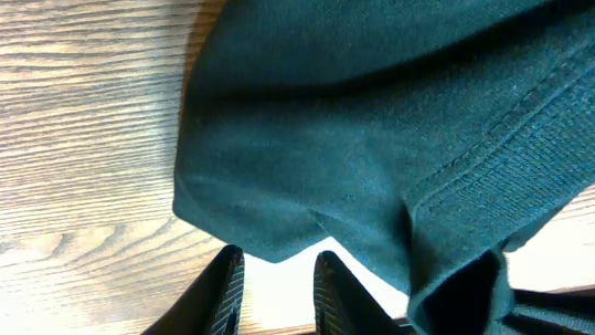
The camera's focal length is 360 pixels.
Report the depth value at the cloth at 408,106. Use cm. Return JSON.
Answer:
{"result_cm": 13.4}
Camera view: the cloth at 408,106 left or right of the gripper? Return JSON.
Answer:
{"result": "right"}
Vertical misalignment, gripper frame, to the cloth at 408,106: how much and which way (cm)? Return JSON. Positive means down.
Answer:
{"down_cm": -2.3}
